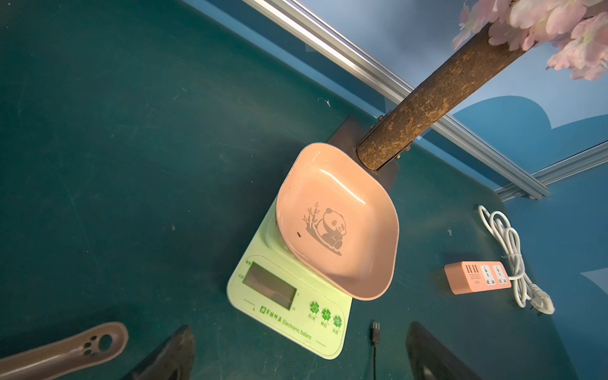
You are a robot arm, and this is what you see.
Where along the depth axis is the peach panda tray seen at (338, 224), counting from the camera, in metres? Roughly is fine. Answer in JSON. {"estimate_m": 0.25}
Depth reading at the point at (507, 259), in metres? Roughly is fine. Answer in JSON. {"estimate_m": 0.50}
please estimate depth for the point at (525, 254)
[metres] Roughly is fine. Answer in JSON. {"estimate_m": 0.60}
